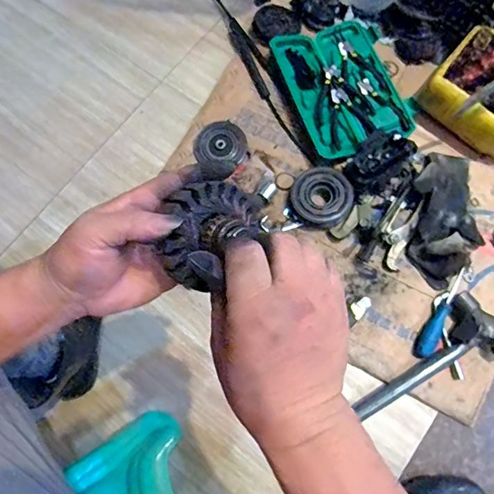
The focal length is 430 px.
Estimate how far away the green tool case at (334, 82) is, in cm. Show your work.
Edge pixels: (296, 34), (348, 157)
True span across the view ~ 27.8 cm
Span in pixels = sqrt((348 - 296)**2 + (157 - 34)**2) = 134 px
Depth = focal length * true span / span in pixels = 430 * 27.8 / 134 = 89.2 cm
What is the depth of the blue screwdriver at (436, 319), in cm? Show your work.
Edge pixels: (463, 267), (420, 359)
True span across the view ~ 17.6 cm
Span in pixels = sqrt((463 - 420)**2 + (359 - 267)**2) = 102 px
Depth = focal length * true span / span in pixels = 430 * 17.6 / 102 = 74.2 cm
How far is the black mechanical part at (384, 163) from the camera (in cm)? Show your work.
Edge pixels: (402, 137), (356, 195)
True span across the view ~ 13.7 cm
Span in pixels = sqrt((402 - 356)**2 + (195 - 137)**2) = 74 px
Depth = focal length * true span / span in pixels = 430 * 13.7 / 74 = 79.6 cm
